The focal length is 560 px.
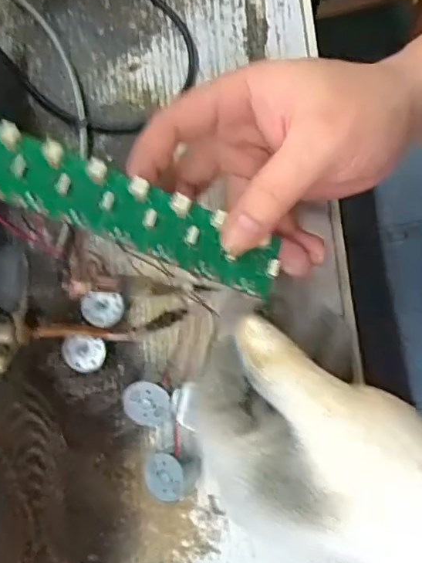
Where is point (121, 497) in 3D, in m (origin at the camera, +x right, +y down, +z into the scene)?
(-0.047, 0.112, 0.293)

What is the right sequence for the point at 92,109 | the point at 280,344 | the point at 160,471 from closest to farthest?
1. the point at 280,344
2. the point at 160,471
3. the point at 92,109

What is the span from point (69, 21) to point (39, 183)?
165mm

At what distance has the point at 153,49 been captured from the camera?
33.6 centimetres

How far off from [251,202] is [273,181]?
0.01 m

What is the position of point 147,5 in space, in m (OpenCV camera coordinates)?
(-0.040, -0.174, 0.341)

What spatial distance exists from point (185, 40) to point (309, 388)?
0.761 ft

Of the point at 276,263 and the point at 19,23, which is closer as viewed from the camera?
the point at 276,263

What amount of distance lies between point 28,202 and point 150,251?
55 mm

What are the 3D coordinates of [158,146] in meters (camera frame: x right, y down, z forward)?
(-0.024, -0.062, 0.250)

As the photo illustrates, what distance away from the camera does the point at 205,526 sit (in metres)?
0.29

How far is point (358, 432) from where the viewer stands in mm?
209

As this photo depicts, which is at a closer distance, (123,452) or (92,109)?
(123,452)

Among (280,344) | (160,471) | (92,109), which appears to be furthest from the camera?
(92,109)

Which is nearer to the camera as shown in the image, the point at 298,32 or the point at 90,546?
the point at 90,546

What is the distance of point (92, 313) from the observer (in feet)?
0.97

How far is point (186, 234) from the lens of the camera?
24.5 cm

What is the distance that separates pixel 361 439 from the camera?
20.8cm

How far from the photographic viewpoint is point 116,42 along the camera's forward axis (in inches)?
13.30

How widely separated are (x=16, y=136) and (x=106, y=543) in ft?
0.68

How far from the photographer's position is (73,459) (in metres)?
0.29

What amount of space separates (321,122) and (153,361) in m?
0.15

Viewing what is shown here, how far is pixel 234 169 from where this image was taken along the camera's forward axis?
0.28 m
